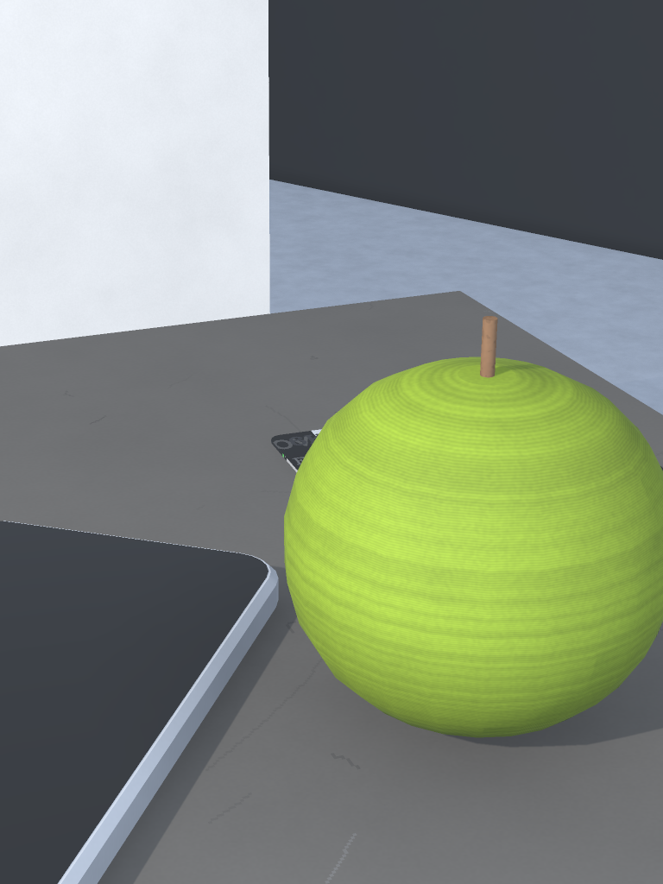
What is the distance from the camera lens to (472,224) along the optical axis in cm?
403.8

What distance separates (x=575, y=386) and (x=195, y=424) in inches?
6.51

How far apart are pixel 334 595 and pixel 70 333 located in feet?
1.53

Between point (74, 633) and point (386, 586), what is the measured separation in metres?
0.07

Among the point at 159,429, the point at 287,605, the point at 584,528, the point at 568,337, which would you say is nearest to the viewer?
the point at 584,528

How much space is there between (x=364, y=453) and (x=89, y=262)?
17.99 inches

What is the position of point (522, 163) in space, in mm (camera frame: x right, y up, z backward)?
(471, 686, -3928)

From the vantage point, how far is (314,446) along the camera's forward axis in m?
0.28

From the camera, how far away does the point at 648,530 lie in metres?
0.26

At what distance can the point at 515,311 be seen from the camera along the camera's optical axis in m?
3.39

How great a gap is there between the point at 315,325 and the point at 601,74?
338.8 centimetres

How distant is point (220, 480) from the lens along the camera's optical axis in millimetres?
387

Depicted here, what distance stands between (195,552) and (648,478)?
0.350 feet

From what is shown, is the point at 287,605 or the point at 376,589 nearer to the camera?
the point at 376,589

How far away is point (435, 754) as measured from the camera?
280 mm

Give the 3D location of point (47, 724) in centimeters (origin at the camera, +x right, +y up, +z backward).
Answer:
(-4.8, -4.8, -27.2)

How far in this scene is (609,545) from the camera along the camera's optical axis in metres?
0.26

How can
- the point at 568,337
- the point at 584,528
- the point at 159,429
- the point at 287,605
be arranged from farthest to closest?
the point at 568,337, the point at 159,429, the point at 287,605, the point at 584,528

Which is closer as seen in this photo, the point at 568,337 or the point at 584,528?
the point at 584,528

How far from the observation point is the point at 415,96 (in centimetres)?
407.0

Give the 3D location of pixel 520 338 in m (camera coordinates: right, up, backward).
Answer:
(0.058, 0.031, -0.486)

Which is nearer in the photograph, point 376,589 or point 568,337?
point 376,589

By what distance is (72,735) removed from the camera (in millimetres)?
270
